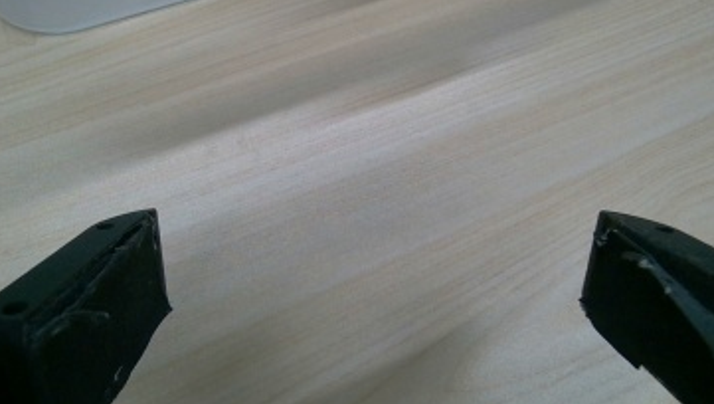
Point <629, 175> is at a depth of 15.2 cm.
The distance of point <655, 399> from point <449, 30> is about 13.8 cm.
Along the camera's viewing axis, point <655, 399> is 12.5 cm out.
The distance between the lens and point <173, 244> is 12.6 cm.
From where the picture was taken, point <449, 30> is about 16.8 cm away.
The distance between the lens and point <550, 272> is 13.6 cm.
